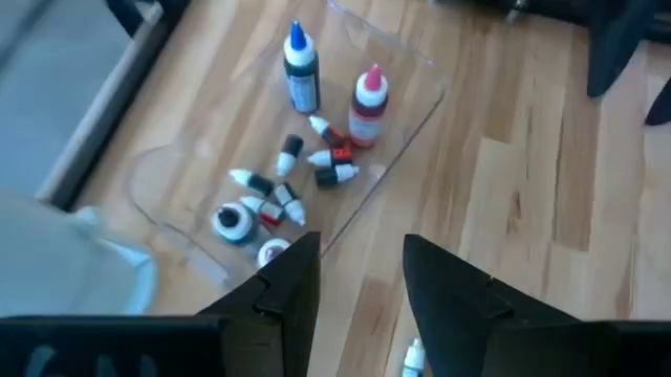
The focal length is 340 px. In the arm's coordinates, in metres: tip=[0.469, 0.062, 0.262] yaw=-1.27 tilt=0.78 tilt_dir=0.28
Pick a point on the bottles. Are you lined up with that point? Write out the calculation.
Bottles: pixel (283, 189)
Spot straight below the gripper: (344, 314)
Error right in the image ~ -0.064 m
Error up in the image ~ 0.124 m
Image right, in the arm's axes = (cos(yaw), sin(yaw)) = (cos(-1.27), sin(-1.27)) = (0.296, -0.955)
Image up, in the arm's axes = (-sin(yaw), cos(yaw)) = (0.955, 0.296)
Move = error right * image right + error up * image up = -0.064 * (0.296, -0.955) + 0.124 * (0.955, 0.296) = (0.099, 0.098) m
Target = tip + move = (0.469, 0.062) + (0.099, 0.098) = (0.568, 0.160) m
Length of the move = sqrt(0.099**2 + 0.098**2) = 0.139 m
Lined up (within 0.02 m)? 0.139 >= 0.02, so no
